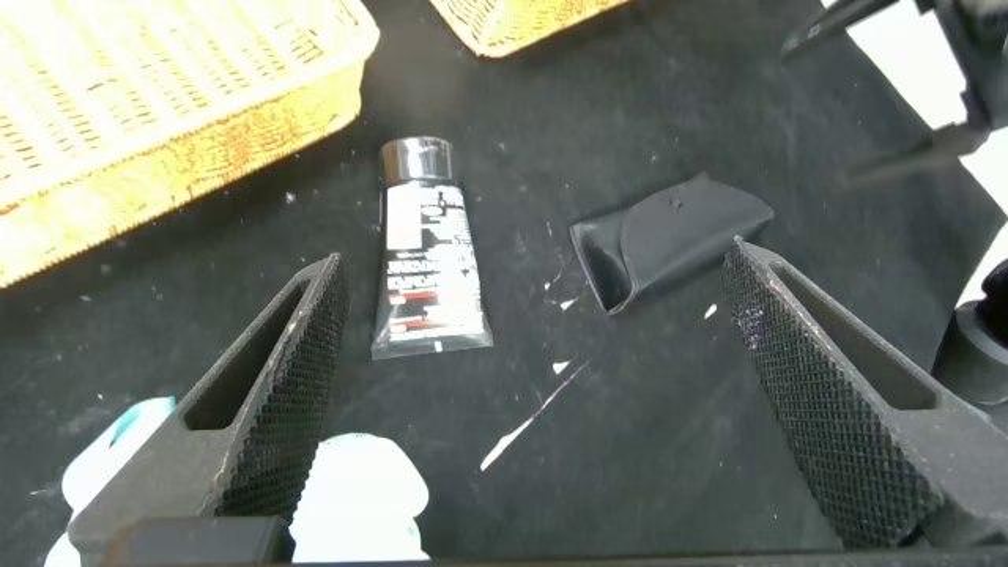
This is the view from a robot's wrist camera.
Set the gripper width for the black pouch located at column 646, row 244: how wide is it in cm?
Answer:
approximately 7 centimeters
